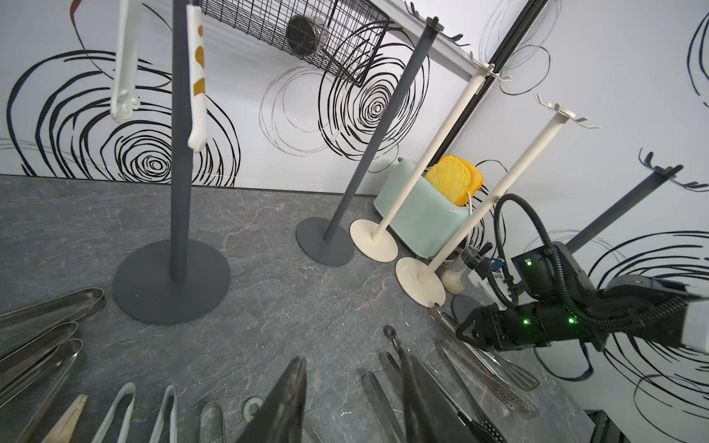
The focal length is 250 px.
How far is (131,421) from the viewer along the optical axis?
9.79 inches

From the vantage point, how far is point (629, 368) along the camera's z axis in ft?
1.736

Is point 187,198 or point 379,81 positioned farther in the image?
point 379,81

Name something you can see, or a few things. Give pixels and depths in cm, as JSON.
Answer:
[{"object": "toaster", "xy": [418, 215], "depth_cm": 63.2}]

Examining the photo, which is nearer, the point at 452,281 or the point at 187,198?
the point at 187,198

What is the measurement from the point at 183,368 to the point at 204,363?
0.86 inches

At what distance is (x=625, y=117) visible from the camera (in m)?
0.524

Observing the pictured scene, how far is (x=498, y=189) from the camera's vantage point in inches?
17.64

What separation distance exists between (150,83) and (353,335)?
1.694 feet

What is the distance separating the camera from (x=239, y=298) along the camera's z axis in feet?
1.261

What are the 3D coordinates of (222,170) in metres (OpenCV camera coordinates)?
(-0.290, -0.112, 0.555)

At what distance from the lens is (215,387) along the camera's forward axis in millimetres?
297

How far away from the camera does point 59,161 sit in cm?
40.5

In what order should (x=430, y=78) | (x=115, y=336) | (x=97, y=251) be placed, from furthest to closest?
1. (x=430, y=78)
2. (x=97, y=251)
3. (x=115, y=336)

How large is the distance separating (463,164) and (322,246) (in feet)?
1.262

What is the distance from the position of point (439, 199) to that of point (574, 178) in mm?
325

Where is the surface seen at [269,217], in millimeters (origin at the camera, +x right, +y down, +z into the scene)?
(-180, -14, 539)

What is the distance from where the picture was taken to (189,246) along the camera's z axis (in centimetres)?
40.5
